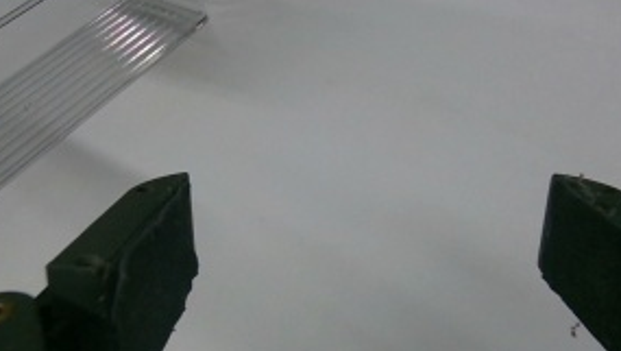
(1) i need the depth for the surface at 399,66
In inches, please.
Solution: about 11 in
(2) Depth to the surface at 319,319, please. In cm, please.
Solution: about 19 cm
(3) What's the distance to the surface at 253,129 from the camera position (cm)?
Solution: about 26 cm
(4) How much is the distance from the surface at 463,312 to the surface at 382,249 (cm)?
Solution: about 4 cm
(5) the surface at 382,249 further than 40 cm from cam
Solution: no
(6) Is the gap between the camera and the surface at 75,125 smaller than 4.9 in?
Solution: no
